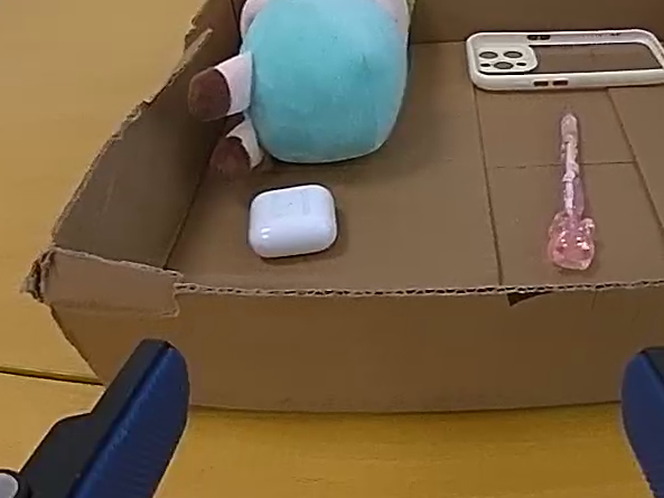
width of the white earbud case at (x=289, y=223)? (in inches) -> approx. 1.7 in
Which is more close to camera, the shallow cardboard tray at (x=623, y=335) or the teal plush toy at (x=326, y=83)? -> the shallow cardboard tray
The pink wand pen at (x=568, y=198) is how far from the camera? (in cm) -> approx. 34.8 cm
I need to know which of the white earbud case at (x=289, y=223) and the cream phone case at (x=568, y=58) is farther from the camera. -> the cream phone case
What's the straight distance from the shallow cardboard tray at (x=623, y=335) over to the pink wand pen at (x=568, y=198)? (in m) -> approx. 0.131 m
